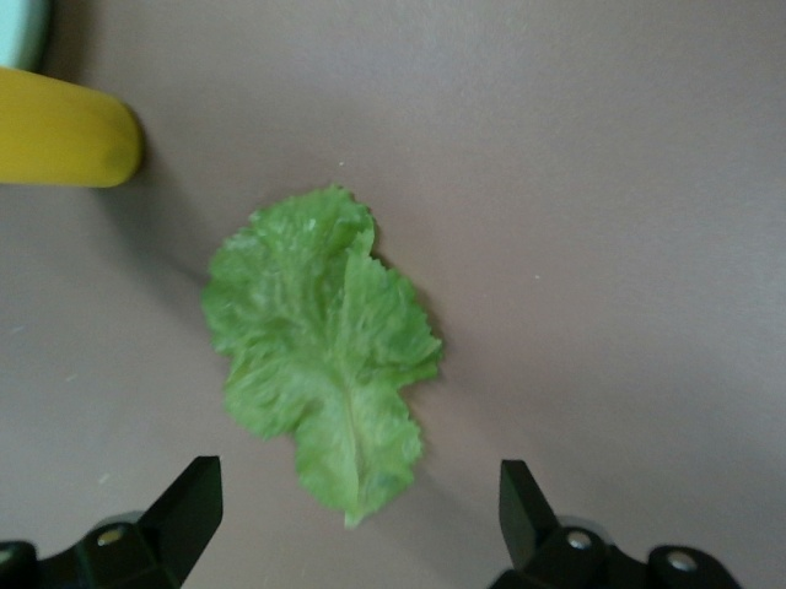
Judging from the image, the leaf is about 0.15 m long.
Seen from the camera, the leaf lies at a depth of 0.22 m.
